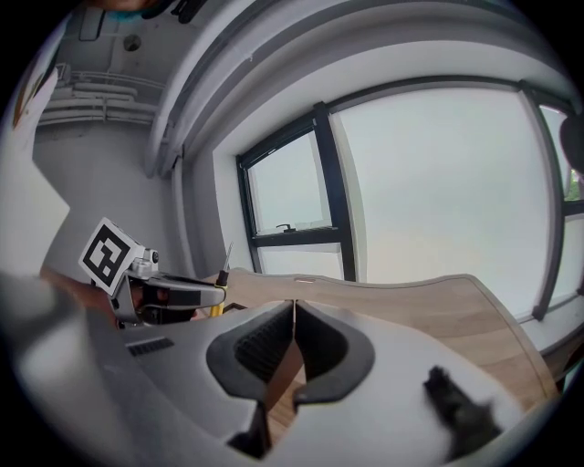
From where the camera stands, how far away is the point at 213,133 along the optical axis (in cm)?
102.8

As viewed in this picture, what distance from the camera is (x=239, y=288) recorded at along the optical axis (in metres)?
0.640

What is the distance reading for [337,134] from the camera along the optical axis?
0.777 metres

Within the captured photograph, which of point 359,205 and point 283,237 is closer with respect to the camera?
point 359,205

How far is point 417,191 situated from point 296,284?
0.838 metres

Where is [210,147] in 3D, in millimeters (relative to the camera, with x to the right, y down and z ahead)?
(-809, -826, 1082)

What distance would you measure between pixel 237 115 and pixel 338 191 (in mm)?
948

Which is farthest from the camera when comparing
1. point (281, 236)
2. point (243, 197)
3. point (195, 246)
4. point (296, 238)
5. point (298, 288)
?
point (195, 246)

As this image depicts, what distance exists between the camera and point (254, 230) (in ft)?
4.336

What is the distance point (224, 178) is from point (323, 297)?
4.126ft

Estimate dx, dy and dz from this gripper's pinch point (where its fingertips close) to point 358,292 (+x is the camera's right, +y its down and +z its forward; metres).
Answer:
(0.229, 0.154, 0.326)

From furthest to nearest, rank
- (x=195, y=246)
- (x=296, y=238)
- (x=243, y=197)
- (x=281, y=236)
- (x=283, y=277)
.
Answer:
(x=195, y=246) → (x=243, y=197) → (x=281, y=236) → (x=296, y=238) → (x=283, y=277)

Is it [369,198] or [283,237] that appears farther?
[283,237]

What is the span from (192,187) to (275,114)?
1.345 metres

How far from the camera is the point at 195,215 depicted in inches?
57.52

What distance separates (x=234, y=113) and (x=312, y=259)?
1.313m

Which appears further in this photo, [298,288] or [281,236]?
[281,236]

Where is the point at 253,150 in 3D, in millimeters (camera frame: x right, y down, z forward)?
(-388, -785, 1161)

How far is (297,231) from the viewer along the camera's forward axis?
1.054 m

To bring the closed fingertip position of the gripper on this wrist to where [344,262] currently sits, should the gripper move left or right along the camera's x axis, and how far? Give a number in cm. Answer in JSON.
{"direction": "right", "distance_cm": 32.0}

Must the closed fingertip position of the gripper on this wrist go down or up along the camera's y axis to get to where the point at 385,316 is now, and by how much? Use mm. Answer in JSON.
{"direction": "down", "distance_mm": 162}

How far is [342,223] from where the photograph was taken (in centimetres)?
79.5

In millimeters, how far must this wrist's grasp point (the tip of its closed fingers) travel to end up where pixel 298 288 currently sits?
482

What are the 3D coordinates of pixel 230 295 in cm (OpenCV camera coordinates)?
(-29.7, 29.0, 57.6)

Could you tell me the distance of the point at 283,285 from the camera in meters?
0.616

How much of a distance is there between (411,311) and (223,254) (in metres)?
1.296

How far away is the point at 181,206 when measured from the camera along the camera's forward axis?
1.308 metres
